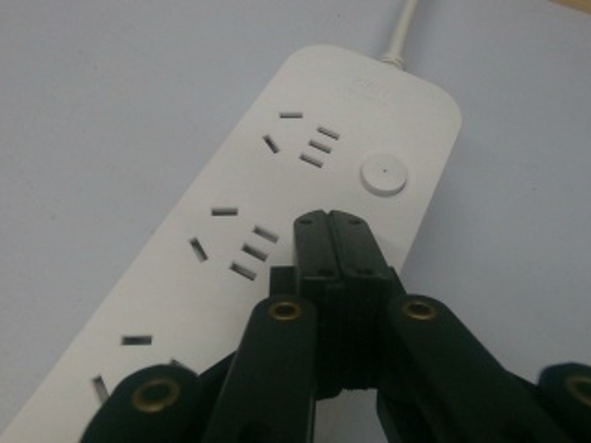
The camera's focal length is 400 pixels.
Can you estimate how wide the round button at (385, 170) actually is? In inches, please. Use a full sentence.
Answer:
The real-world width of the round button at (385, 170) is close to 0.6 in.
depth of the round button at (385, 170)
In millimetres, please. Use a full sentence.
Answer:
In this image, the depth of the round button at (385, 170) is roughly 128 mm.
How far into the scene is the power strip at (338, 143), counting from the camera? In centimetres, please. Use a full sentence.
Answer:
The z-distance from the camera to the power strip at (338, 143) is 13.3 cm.
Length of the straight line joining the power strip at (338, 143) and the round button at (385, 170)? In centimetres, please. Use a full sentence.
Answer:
The round button at (385, 170) lies at a distance from the power strip at (338, 143) of about 1.8 cm.
